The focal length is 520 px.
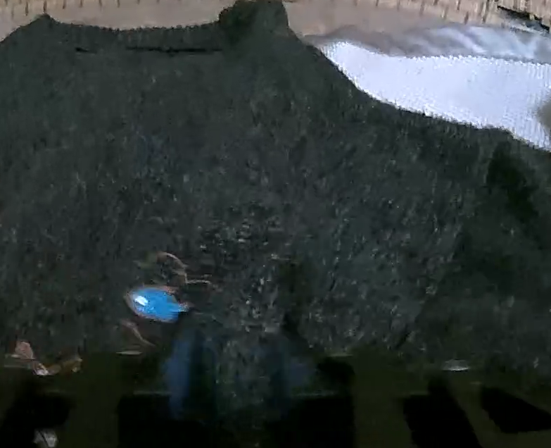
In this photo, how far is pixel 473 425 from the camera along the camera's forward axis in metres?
0.070

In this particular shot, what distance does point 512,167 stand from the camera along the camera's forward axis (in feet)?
0.722

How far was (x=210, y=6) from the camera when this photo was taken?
36.5cm

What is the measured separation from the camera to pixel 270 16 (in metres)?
0.329

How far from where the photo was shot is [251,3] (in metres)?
0.340

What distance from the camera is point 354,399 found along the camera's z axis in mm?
78

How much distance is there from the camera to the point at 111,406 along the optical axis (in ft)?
0.239

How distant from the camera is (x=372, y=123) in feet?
0.882

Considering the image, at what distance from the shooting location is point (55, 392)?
0.250ft
